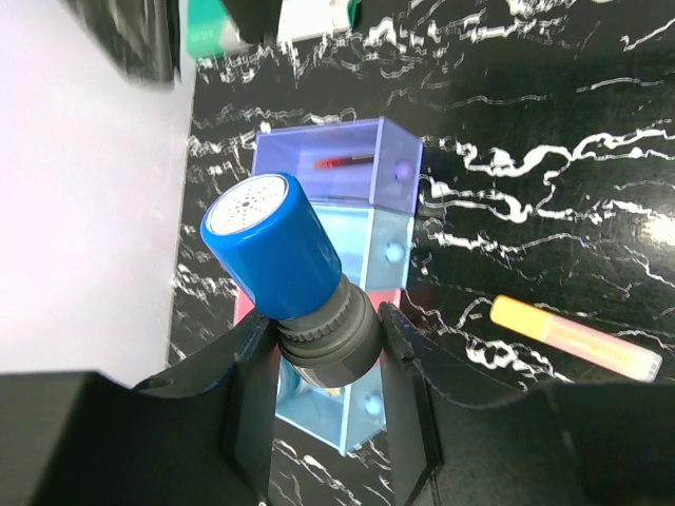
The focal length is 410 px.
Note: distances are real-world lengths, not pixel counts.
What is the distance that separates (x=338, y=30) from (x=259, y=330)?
0.463 metres

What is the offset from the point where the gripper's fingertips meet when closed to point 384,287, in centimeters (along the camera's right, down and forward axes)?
(4.5, 0.9, 24.1)

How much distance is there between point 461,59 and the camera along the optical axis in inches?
15.18

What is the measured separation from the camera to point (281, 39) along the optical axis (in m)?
0.530

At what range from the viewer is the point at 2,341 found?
0.511 metres

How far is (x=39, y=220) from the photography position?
20.56 inches

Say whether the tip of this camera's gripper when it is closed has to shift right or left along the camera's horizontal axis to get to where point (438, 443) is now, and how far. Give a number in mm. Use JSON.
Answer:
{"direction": "right", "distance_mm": 17}

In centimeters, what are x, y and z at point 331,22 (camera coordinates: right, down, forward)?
(-0.8, -27.2, 47.3)

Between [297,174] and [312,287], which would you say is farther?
[297,174]

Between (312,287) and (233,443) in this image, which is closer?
(233,443)

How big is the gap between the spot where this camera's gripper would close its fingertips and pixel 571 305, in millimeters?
258

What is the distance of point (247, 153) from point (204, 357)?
52.1cm

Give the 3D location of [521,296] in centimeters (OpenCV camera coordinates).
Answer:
(15.6, 3.4, 35.0)

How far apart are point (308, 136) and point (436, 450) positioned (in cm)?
40.0

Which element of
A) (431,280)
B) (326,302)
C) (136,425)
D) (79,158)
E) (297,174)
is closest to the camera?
(136,425)

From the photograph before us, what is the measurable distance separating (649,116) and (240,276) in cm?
33.6

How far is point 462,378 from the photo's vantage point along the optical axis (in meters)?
0.079

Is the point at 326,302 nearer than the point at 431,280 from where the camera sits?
Yes

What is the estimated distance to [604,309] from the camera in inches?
12.29

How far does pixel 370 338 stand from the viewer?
0.414 ft

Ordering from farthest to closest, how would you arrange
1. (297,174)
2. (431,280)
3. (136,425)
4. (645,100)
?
(297,174), (431,280), (645,100), (136,425)

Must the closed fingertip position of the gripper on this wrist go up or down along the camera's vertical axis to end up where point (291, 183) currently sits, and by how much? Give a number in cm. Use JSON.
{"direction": "up", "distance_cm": 3.7}

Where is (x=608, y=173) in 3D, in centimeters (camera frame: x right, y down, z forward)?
(20.6, -6.4, 31.2)

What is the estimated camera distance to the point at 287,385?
42.9 centimetres

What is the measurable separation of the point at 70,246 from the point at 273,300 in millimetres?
569

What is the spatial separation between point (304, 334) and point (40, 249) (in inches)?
22.02

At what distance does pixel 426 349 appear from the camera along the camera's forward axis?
98 millimetres
